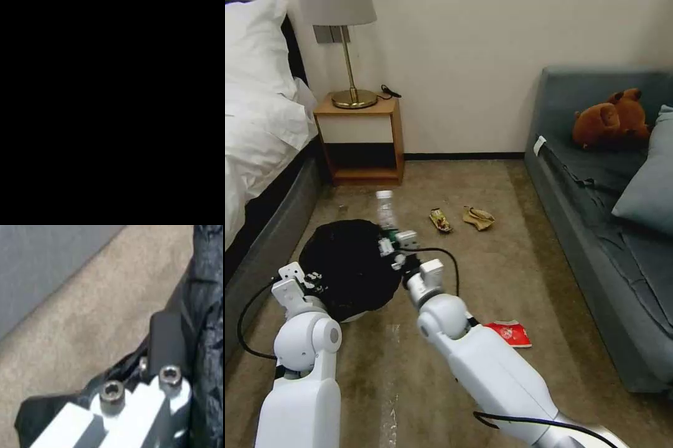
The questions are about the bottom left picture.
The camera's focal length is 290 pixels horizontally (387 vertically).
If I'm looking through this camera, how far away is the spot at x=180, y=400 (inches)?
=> Approximately 3.7 in.
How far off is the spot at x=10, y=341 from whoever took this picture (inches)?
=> The depth is 22.3 in.
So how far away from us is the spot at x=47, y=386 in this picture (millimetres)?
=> I'd estimate 528 mm.
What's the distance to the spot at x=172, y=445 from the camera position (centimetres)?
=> It's 9.5 cm away.
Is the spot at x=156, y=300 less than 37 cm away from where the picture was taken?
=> no
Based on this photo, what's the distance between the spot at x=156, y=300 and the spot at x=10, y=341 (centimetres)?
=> Roughly 28.7 cm in a straight line.
